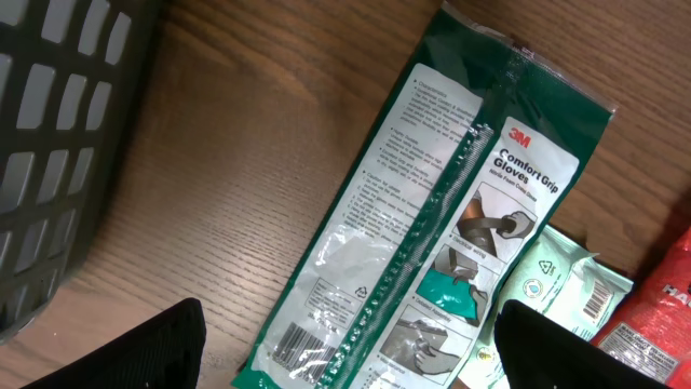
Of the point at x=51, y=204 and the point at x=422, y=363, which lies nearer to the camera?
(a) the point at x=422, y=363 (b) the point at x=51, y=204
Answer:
(b) the point at x=51, y=204
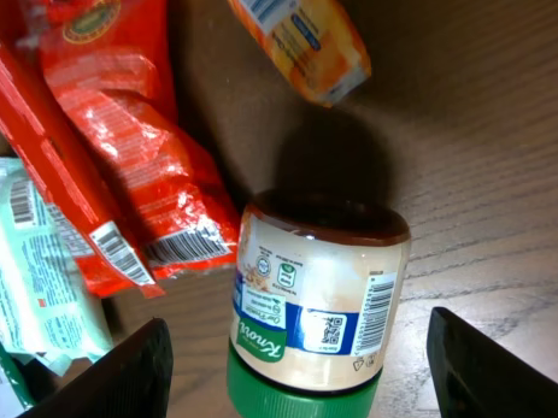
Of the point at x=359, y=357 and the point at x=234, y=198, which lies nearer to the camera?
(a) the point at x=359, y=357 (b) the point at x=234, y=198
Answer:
(a) the point at x=359, y=357
